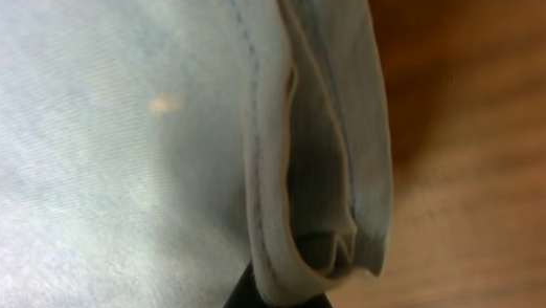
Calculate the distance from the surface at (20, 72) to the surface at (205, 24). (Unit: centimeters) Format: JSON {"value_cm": 5.4}
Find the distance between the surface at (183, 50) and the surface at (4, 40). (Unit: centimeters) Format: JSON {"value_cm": 4.9}
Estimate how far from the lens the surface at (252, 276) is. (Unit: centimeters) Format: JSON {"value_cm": 7.7}
